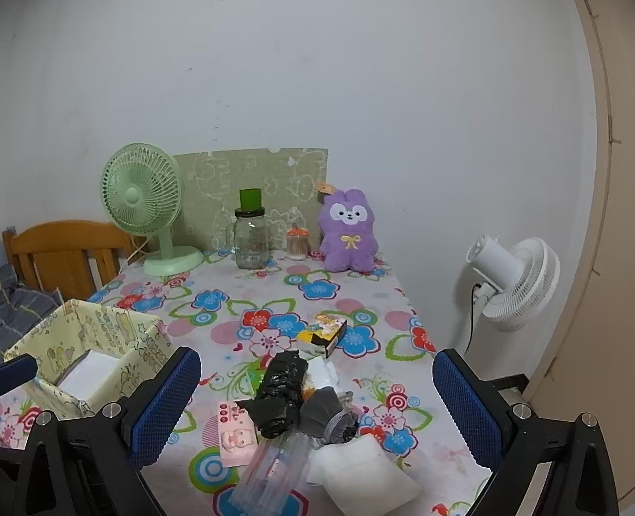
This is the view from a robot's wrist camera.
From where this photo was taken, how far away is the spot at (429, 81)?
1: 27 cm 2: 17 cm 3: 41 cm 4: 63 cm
4: 63 cm

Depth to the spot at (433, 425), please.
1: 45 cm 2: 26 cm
2: 26 cm

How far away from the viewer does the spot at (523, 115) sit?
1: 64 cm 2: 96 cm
1: 64 cm

